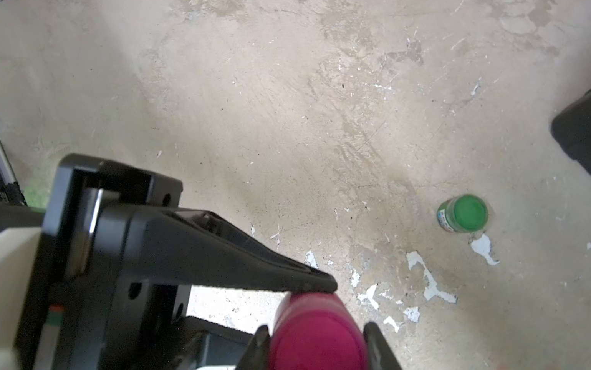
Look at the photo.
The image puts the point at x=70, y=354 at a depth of 8 cm.
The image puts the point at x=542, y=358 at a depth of 23 cm.
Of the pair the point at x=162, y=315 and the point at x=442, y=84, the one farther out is the point at x=442, y=84.
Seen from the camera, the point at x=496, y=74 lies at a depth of 30 cm.
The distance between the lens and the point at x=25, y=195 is 30 cm.
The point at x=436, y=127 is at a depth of 29 cm.
